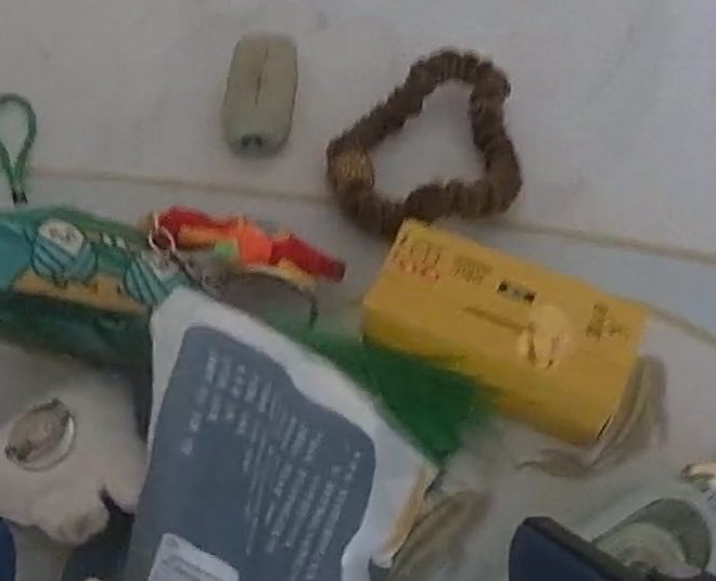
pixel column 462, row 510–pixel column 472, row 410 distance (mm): 27
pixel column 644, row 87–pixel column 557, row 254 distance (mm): 91
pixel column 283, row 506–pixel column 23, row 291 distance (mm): 80
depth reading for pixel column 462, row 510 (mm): 207
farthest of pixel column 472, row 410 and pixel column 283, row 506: pixel column 472, row 410
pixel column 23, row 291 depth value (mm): 181
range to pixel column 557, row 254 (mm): 250
